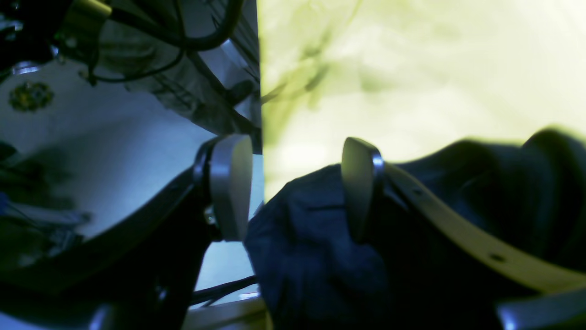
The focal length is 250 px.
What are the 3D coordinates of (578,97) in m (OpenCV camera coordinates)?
(0.194, -0.046, 0.167)

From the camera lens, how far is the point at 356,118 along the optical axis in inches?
8.74

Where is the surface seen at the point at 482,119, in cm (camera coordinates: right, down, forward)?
(14.0, -3.4, 18.5)

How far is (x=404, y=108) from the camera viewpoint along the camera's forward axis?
0.210m

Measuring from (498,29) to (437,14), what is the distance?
51mm

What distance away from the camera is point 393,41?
0.234 m

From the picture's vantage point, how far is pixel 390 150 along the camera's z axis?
0.203 meters

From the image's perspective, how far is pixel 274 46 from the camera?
286mm

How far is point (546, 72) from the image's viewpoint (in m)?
0.179

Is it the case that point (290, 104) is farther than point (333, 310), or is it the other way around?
point (290, 104)

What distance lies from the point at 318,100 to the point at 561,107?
17.7 centimetres

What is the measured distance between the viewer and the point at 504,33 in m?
0.199

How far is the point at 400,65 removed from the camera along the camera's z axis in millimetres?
224

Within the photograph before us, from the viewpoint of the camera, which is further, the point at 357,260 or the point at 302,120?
the point at 302,120

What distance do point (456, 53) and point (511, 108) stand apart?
64mm

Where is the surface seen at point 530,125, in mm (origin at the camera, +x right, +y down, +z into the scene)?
(165, -28, 173)

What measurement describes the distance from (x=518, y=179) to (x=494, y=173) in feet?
0.043

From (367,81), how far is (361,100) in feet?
0.067

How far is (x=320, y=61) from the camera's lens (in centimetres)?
25.7

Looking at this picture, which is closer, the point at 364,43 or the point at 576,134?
the point at 576,134

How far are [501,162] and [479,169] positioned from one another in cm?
1.3
